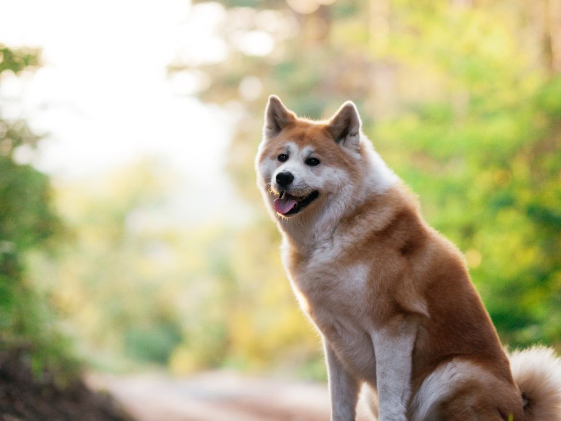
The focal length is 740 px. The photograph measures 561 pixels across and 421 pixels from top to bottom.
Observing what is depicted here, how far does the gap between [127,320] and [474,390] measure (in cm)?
3675

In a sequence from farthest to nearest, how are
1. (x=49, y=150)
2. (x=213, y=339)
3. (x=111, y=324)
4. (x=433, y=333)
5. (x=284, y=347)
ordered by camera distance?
(x=111, y=324), (x=213, y=339), (x=284, y=347), (x=49, y=150), (x=433, y=333)

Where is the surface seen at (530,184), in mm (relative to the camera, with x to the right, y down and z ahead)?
(4601, -482, 13501)

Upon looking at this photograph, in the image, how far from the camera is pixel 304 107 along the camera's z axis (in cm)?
2377

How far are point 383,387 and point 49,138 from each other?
19.7ft

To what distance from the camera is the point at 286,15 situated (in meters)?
26.0

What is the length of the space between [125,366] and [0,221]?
26.2m

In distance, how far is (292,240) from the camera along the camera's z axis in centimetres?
458

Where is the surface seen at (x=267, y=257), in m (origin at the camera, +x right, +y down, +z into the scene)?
(-0.49, 1.83, 28.97)

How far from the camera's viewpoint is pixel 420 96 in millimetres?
20349

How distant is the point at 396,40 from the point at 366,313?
435 inches

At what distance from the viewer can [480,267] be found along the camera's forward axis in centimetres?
1256

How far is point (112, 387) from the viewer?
1923 centimetres

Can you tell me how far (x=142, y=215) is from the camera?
4643 cm

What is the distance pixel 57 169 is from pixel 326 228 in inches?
251

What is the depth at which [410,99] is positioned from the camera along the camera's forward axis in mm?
20254

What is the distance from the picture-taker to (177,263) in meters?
45.1

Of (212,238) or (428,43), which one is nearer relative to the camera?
(428,43)

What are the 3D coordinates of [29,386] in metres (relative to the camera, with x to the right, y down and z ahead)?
(-2.53, 1.77, 7.68)

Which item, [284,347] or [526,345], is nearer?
[526,345]

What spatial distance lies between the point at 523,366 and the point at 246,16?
2075 cm

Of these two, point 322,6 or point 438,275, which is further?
point 322,6

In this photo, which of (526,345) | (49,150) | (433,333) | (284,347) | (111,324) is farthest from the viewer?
(111,324)
